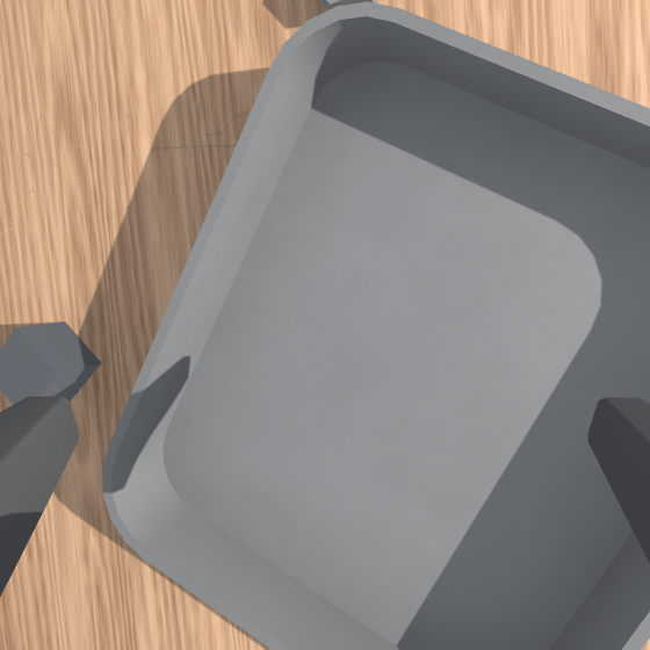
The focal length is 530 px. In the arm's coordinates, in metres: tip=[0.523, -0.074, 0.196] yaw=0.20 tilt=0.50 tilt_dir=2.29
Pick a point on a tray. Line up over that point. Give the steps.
Tray: at (403, 355)
Going straight down, the gripper lands at: (401, 347)
Offset right in the picture ≈ 0.001 m
Offset up in the picture ≈ -0.004 m
Picture right, in the arm's axes = (cos(yaw), sin(yaw)) = (cos(0.20), sin(0.20)) = (0.980, 0.199)
Picture up, in the arm's axes = (-sin(yaw), cos(yaw)) = (-0.199, 0.980)
Move = offset right · picture right + offset up · picture up = 0.001 · (0.980, 0.199) + (-0.004) · (-0.199, 0.980) = (0.002, -0.004) m
Target = tip + move = (0.523, -0.074) + (0.002, -0.004) = (0.525, -0.078) m
Length of the move = √(0.002² + (-0.004)²) = 0.004 m
Already lined up (within 0.02 m)? 0.004 < 0.02, so yes
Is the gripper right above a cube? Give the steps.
Cube: at (44, 362)
Going straight down, the gripper lands at: (401, 347)
Offset right in the picture ≈ -0.151 m
Offset up in the picture ≈ -0.009 m
Picture right, in the arm's axes = (cos(yaw), sin(yaw)) = (cos(0.20), sin(0.20)) = (0.980, 0.199)
Picture up, in the arm's axes = (-sin(yaw), cos(yaw)) = (-0.199, 0.980)
Move = offset right · picture right + offset up · picture up = -0.151 · (0.980, 0.199) + (-0.009) · (-0.199, 0.980) = (-0.146, -0.039) m
Target = tip + move = (0.523, -0.074) + (-0.146, -0.039) = (0.377, -0.113) m
Length of the move = √((-0.146)² + (-0.039)²) = 0.151 m
Lined up (within 0.02 m)? 0.151 ≥ 0.02, so no
